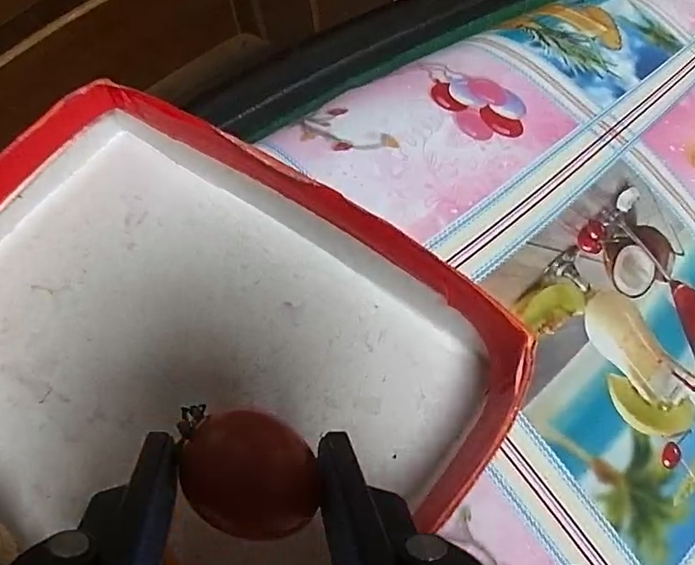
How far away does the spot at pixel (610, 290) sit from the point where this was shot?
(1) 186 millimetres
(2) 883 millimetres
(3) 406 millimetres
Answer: (1) 186 millimetres
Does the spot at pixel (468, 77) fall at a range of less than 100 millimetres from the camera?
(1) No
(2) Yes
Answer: (1) No
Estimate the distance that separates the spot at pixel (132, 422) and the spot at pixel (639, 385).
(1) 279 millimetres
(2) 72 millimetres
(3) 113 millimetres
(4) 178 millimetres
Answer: (4) 178 millimetres
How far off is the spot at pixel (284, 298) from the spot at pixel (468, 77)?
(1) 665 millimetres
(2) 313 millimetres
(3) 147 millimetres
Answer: (3) 147 millimetres
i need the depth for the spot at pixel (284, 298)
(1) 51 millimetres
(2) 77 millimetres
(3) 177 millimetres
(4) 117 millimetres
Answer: (3) 177 millimetres
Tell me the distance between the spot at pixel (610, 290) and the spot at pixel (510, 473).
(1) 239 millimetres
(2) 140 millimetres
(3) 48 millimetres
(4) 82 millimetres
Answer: (4) 82 millimetres
